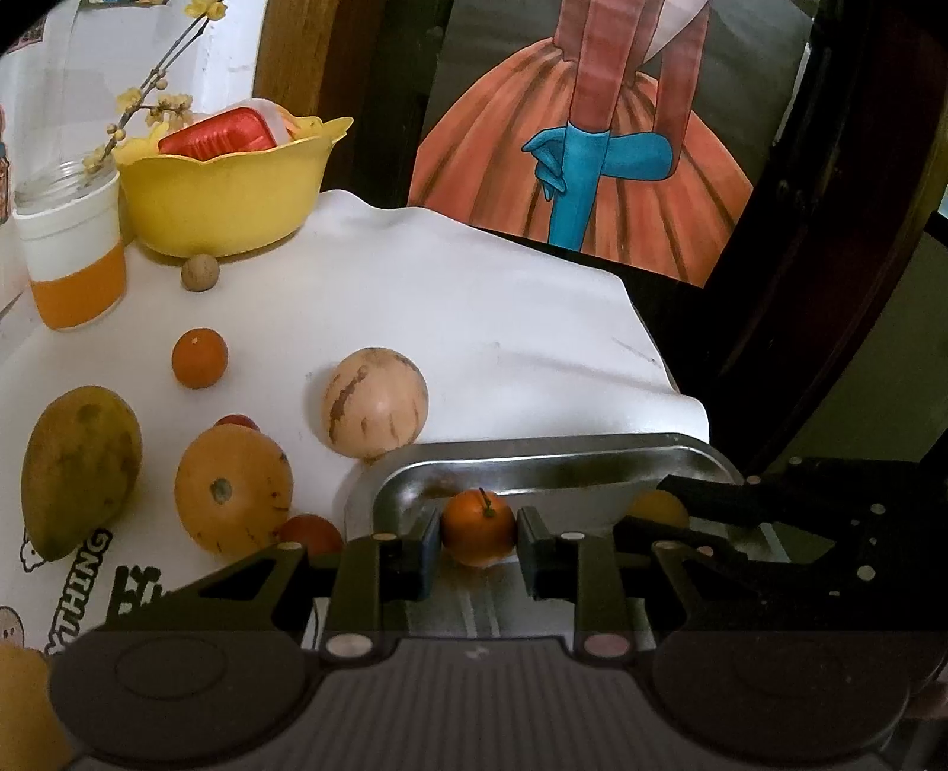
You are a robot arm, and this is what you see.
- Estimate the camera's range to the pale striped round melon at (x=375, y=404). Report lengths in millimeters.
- around 179 millimeters
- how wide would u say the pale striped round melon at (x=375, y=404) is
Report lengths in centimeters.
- around 4.6 centimeters
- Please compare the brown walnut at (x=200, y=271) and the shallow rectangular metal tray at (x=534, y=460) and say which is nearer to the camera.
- the shallow rectangular metal tray
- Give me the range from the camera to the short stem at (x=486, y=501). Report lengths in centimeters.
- around 14.1 centimeters
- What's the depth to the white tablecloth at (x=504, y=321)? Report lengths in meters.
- around 0.318 meters
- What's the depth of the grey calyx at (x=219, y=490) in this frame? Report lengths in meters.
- around 0.129 meters
